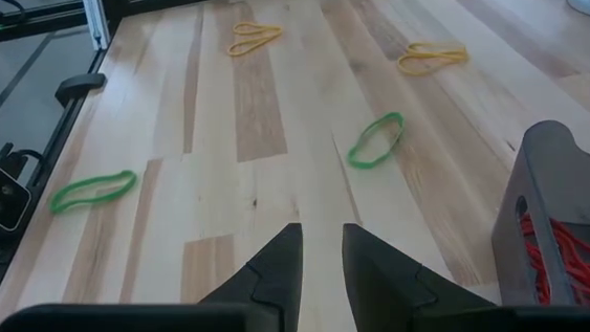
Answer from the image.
Of the point at (558, 65) and the point at (414, 251), the more remote from the camera is the point at (558, 65).
Of the point at (417, 130) and the point at (150, 123), the more remote from the camera is the point at (150, 123).
Of the point at (499, 293) and the point at (526, 275), the more remote from the camera is the point at (499, 293).
distance from the point at (526, 275) to the point at (499, 293) is roughly 5 cm
The estimated distance from the point at (150, 123) to the point at (414, 251) is 29 cm.
distance from the point at (417, 130) to the point at (558, 65) is roughly 18 cm
From where the picture was taken, the point at (583, 202) is about 22 cm away.
